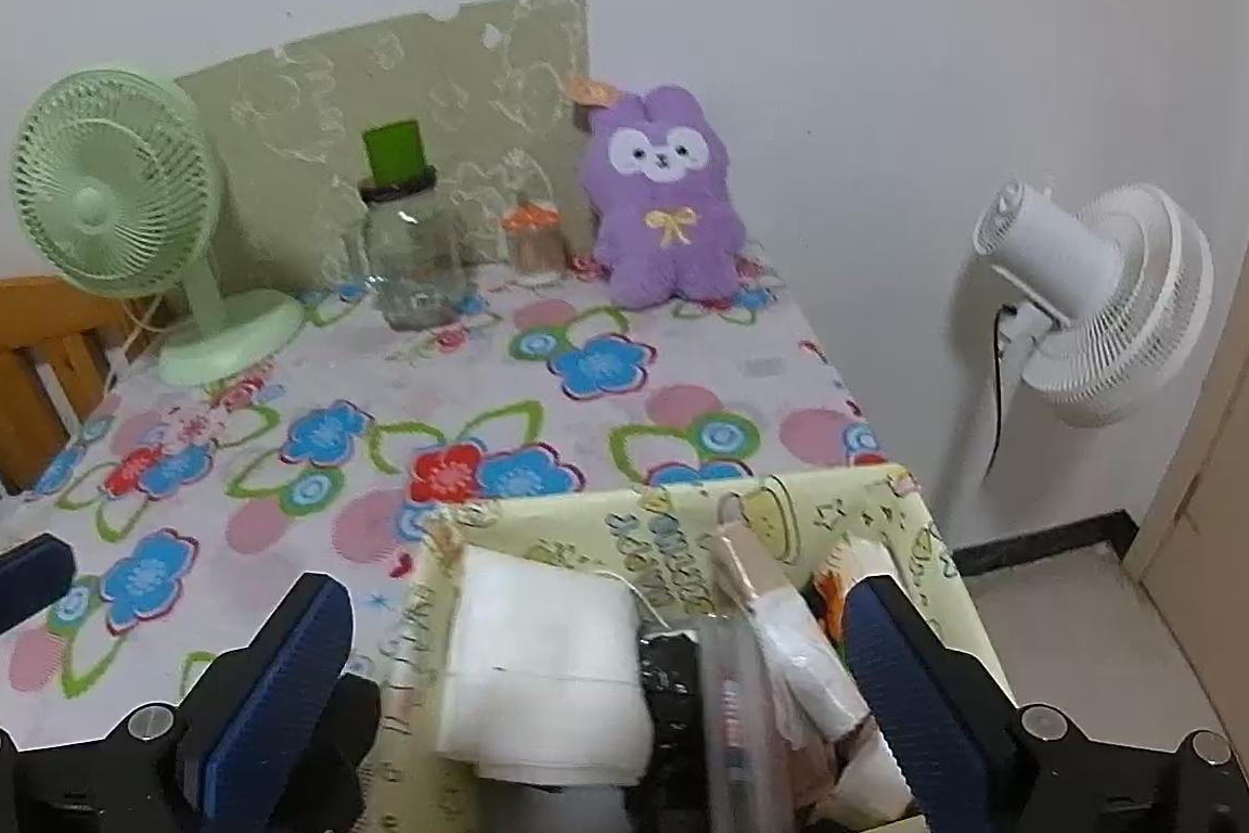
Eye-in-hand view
**Looking at the purple plush bunny, how wide is it? (Unit: cm) Reply in plain English.**
roughly 12.0 centimetres

**depth of the ribbed green fan
(Unit: cm) Reply in plain English.**
Its depth is about 40.9 centimetres.

**Now determine: the purple plush bunny or the yellow cartoon-print fabric bin, which is farther from the camera? Reply in plain English.**
The purple plush bunny is further.

